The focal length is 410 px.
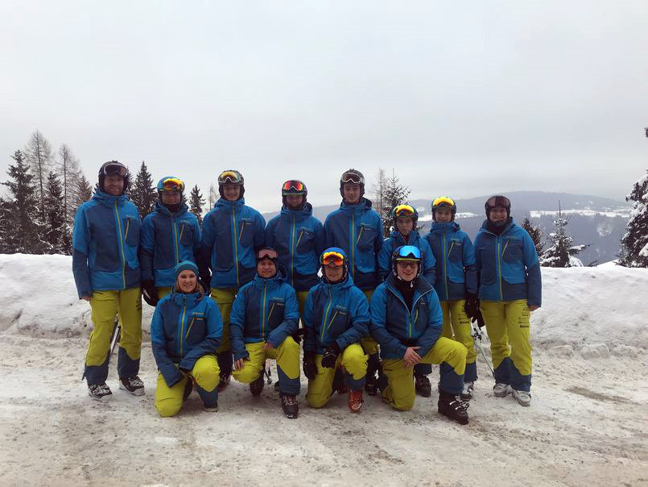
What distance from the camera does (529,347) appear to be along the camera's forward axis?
539 cm

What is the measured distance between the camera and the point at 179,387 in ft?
15.5

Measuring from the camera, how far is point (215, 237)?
215 inches

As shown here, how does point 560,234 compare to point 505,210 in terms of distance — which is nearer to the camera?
point 505,210

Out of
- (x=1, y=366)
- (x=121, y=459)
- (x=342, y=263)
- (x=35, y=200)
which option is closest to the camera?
(x=121, y=459)

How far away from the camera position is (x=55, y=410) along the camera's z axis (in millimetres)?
4598

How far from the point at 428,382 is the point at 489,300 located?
1.40 m

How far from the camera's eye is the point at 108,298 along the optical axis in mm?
4965

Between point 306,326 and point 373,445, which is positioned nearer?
point 373,445

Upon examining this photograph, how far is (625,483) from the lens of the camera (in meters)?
3.46

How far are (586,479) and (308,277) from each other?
139 inches

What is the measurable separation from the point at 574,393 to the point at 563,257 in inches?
616

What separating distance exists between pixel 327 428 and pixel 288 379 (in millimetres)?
711

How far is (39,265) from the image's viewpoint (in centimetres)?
829

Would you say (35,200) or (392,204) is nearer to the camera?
(392,204)

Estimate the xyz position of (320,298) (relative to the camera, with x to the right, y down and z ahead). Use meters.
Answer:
(-0.04, 0.68, 5.03)

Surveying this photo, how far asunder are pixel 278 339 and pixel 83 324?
4.64 metres

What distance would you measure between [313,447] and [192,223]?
315 centimetres

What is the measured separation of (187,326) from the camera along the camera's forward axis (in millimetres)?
4738

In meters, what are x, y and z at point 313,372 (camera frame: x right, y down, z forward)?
(-0.13, 1.55, 4.95)

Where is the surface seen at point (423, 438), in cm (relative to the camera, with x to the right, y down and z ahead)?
(101, 199, 420)

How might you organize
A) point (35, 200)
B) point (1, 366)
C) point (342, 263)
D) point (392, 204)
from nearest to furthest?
point (342, 263)
point (1, 366)
point (392, 204)
point (35, 200)

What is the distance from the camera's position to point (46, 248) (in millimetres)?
28906
